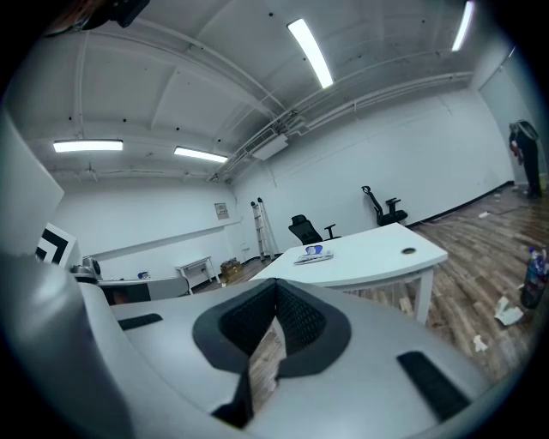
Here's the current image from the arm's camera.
**Question:** Estimate how far from the lens the pack is. Use a full sentence.
**Answer:** From the lens, the pack is about 0.74 m away.

**Question:** Tell me how far into the scene point column 299, row 190 sits, measured from the camera. Use a full sentence.
**Answer:** Point column 299, row 190 has a depth from the camera of 3.27 m.

